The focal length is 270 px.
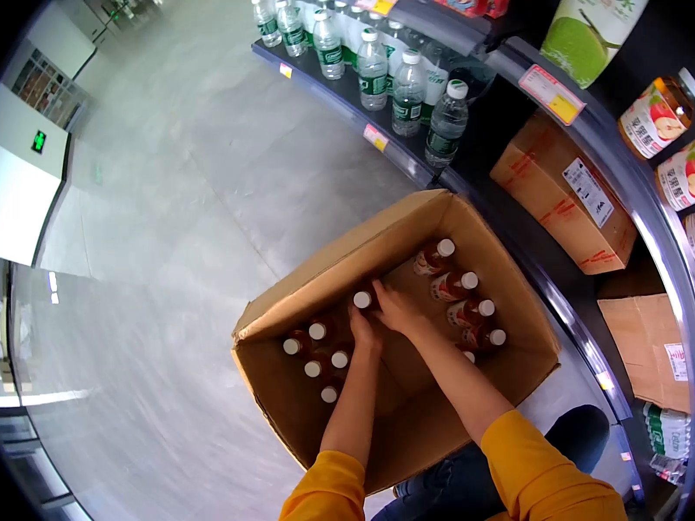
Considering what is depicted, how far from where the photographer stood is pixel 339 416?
0.336 meters

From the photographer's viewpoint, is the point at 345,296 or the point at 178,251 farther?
the point at 178,251

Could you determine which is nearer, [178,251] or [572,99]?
[572,99]

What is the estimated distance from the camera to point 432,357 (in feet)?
1.141

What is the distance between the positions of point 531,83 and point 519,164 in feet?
0.795

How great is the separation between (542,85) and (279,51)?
2.906 feet

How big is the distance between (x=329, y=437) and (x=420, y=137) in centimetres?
61.6

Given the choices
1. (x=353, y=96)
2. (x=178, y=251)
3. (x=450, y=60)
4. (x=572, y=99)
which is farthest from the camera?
(x=178, y=251)

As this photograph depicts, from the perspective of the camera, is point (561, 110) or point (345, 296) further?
point (345, 296)

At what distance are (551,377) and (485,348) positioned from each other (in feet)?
0.887

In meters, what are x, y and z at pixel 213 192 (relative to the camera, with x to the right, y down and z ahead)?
(-0.425, -0.212, 0.751)

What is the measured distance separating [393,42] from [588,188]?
493 millimetres

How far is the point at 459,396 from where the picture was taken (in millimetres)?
283

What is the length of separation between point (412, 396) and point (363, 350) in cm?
25.5

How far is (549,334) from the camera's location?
0.301 metres

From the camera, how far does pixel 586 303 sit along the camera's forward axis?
1.562ft

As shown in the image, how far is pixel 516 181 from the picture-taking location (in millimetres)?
445

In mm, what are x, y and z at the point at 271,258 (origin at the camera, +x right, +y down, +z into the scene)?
(-199, -4, 677)

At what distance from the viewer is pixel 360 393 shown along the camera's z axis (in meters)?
0.368

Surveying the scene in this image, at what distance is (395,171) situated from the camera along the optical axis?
2.206 feet

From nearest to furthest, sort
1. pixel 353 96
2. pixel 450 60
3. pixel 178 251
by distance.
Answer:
pixel 450 60 < pixel 353 96 < pixel 178 251

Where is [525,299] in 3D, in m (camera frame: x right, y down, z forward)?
(0.263, 0.059, 0.331)

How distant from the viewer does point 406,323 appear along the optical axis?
0.421 meters
